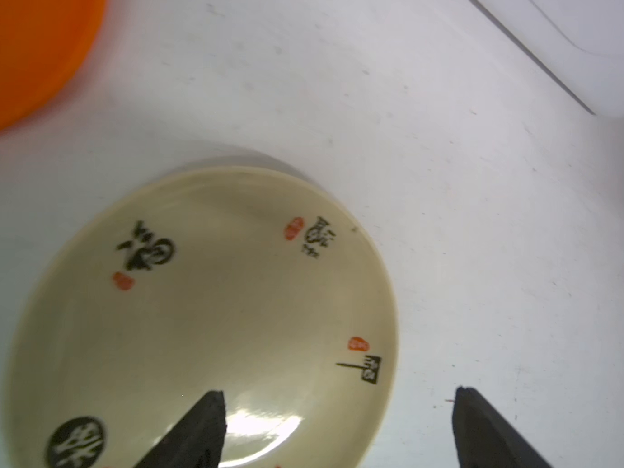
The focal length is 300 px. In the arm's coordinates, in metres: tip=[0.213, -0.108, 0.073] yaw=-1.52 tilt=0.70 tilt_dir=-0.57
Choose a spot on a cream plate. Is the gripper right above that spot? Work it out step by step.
Cream plate: at (205, 317)
Spot straight below the gripper: (286, 352)
Error right in the image ≈ -0.038 m
Error up in the image ≈ 0.019 m
Image right, in the arm's axes = (cos(yaw), sin(yaw)) = (cos(-1.52), sin(-1.52)) = (0.051, -0.999)
Image up, in the arm's axes = (-sin(yaw), cos(yaw)) = (0.999, 0.051)
Move = error right × image right + error up × image up = -0.038 × (0.051, -0.999) + 0.019 × (0.999, 0.051) = (0.017, 0.039) m
New position = tip + move = (0.213, -0.108) + (0.017, 0.039) = (0.230, -0.069) m
Distance to move = √(0.017² + 0.039²) = 0.043 m
Lined up (within 0.02 m)? 0.043 ≥ 0.02, so no
